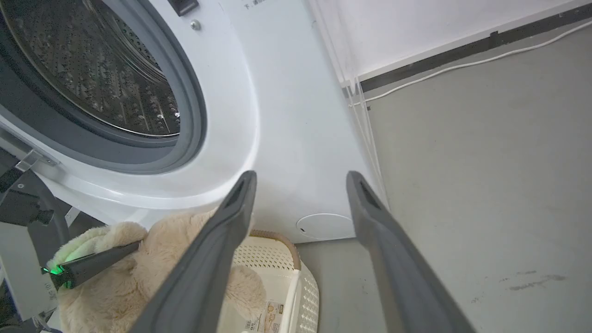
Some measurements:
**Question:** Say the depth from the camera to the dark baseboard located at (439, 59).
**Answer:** 26.4 inches

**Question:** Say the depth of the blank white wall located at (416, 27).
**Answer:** 24.5 inches

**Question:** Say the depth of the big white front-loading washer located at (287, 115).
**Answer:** 9.3 inches

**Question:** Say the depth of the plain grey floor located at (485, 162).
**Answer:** 18.0 inches

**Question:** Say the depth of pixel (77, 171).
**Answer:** 15.7 inches

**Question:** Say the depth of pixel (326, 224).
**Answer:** 16.1 inches

